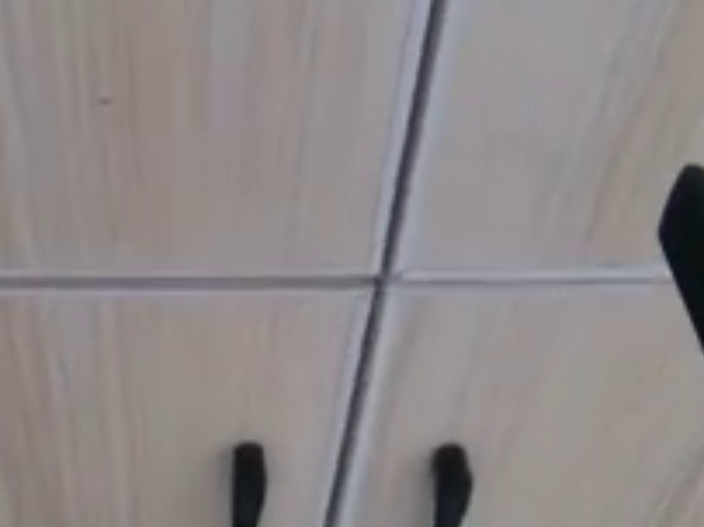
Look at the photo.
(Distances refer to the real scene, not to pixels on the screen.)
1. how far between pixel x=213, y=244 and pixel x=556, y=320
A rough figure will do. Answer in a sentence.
As the crow flies, pixel x=213, y=244 to pixel x=556, y=320 is 5in.
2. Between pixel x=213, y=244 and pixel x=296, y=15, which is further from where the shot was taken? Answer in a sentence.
Looking at pixel x=296, y=15 and pixel x=213, y=244, the one further back is pixel x=213, y=244.
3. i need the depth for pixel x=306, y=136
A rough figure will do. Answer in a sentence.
Pixel x=306, y=136 lies at roughly 12in from the camera.
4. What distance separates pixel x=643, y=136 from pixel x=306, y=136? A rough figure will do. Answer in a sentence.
The real-world distance between pixel x=643, y=136 and pixel x=306, y=136 is approximately 4in.
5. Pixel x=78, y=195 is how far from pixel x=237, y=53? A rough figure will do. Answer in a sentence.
The 3D distance between pixel x=237, y=53 and pixel x=78, y=195 comes to 3in.
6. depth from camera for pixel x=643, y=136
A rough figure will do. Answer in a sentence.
Pixel x=643, y=136 appears at a camera distance of 13in.
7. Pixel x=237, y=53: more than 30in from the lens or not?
no
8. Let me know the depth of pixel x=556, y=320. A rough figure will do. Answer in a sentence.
The distance between the lens and pixel x=556, y=320 is 16in.
